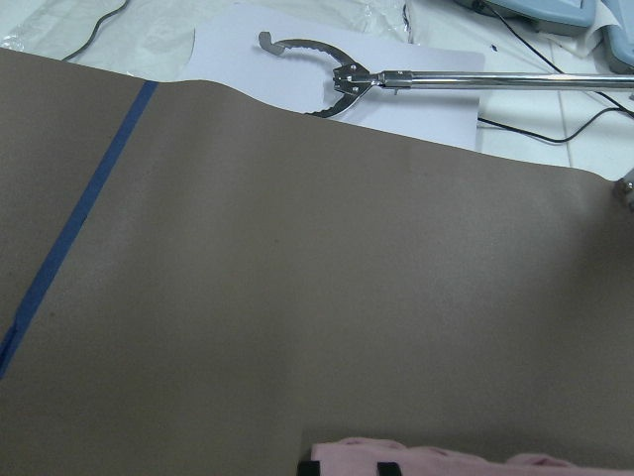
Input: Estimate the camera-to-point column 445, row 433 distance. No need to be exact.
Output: 25 centimeters or so.
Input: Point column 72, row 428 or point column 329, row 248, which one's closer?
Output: Point column 72, row 428, I think.
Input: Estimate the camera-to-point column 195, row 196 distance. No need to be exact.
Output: Depth: 30 centimeters.
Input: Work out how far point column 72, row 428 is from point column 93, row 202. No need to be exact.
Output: Approximately 13 centimeters.
